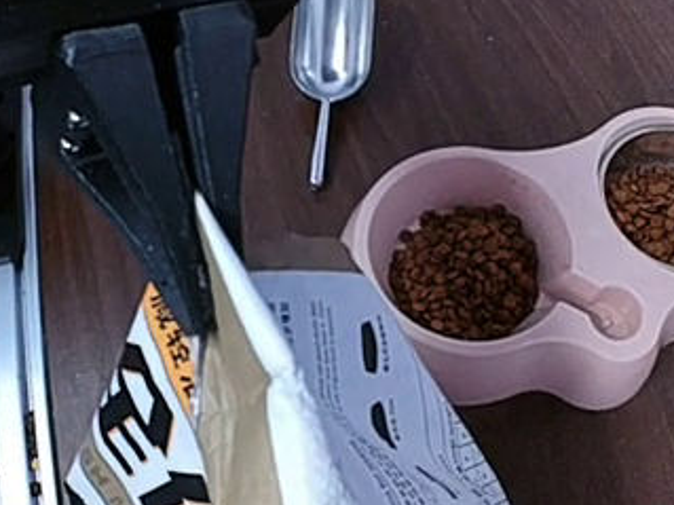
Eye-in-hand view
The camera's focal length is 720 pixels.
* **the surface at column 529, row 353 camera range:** 389 millimetres
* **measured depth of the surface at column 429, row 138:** 510 millimetres
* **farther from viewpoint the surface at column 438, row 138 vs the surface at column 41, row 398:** the surface at column 438, row 138
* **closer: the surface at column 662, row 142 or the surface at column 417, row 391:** the surface at column 417, row 391
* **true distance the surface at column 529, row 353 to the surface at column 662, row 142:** 193 millimetres
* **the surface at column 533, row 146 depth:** 505 millimetres
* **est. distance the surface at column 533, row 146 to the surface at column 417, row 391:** 305 millimetres
